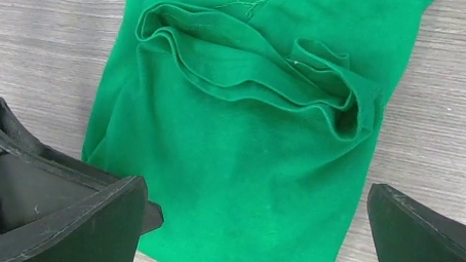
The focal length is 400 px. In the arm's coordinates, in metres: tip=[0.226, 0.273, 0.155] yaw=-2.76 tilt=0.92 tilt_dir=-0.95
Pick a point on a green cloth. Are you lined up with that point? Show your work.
Green cloth: at (257, 63)
Where the gripper would land if it went straight down: (306, 176)
Error right in the image ≈ -0.029 m
Error up in the image ≈ 0.069 m
Image right, in the arm's axes = (cos(yaw), sin(yaw)) = (cos(-2.76), sin(-2.76)) = (-0.928, -0.372)
Image up, in the arm's axes = (-sin(yaw), cos(yaw)) = (0.372, -0.928)
Move = error right × image right + error up × image up = -0.029 × (-0.928, -0.372) + 0.069 × (0.372, -0.928) = (0.053, -0.053) m
Goal = tip + move = (0.226, 0.273) + (0.053, -0.053) = (0.279, 0.220) m
Distance to move = √(0.053² + (-0.053)²) = 0.075 m
Lined up (within 0.02 m)? 0.075 ≥ 0.02, so no
